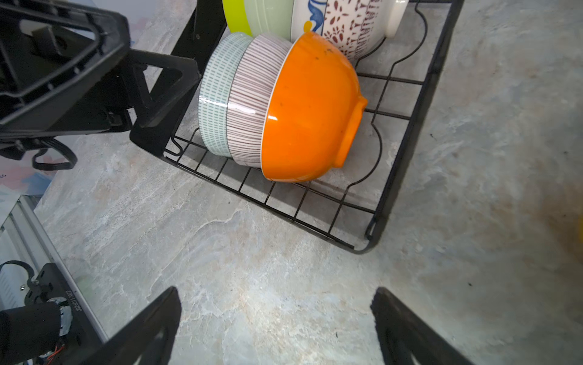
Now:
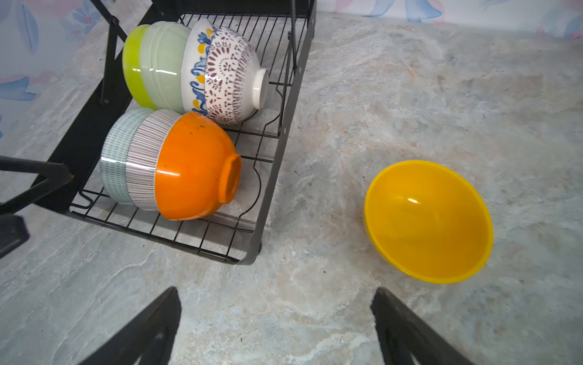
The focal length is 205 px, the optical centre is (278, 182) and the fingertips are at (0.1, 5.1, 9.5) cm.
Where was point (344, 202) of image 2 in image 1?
[519, 189]
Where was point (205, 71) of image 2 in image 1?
out of view
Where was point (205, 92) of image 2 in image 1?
[327, 5]
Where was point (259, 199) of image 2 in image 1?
[379, 167]
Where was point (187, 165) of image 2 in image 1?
[309, 106]
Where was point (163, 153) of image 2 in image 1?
[278, 86]
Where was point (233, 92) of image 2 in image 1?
[369, 4]
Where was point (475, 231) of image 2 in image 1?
out of view
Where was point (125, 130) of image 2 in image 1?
[227, 59]
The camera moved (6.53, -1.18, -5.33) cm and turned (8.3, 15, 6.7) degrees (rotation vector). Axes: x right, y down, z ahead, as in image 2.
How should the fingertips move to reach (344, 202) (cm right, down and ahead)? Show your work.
Match in image 1: (519, 189)
Lens distortion: small
Without the rotation = (519, 189) rotated by (-8.3, -15, -6.7) degrees = (421, 195)
Shift in x = 421 - 344 = 77 px
Pixels from centre = 421 - 278 = 143 px
Depth = (focal length * move right - pixels from centre * move ahead) / shift = (205 * 6.53 - 143 * (-5.33)) / 77 = (1338.65 - (-762.19)) / 77 = 2100.84 / 77 = 27.3 cm
Right of the camera ≈ 8.8 cm
Down from the camera ≈ 2.5 cm
From the fingertips = (right, down, depth) - fingertips = (8.8, 2.5, 27.3) - (0.1, 5.1, 9.5) = (8.7, -2.6, 17.8) cm
Between the fingers? no
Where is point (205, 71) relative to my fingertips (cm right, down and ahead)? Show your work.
Match in image 1: out of view, so can't triangulate
Depth ≈ 23.6 cm
Right of the camera ≈ -8.4 cm
Down from the camera ≈ -11.9 cm
From the fingertips = (right, down, depth) - fingertips = (-8.4, -11.9, 23.6) - (0.1, 5.1, 9.5) = (-8.5, -17.0, 14.1) cm
Between the fingers? no
